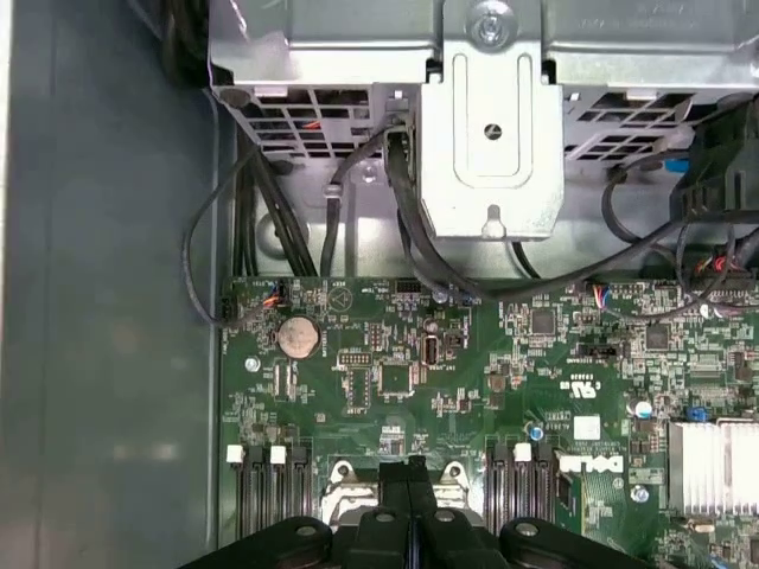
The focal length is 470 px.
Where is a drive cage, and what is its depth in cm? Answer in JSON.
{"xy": [492, 119], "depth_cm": 15.9}
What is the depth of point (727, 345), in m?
0.237
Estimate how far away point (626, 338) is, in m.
0.237
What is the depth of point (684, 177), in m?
0.191
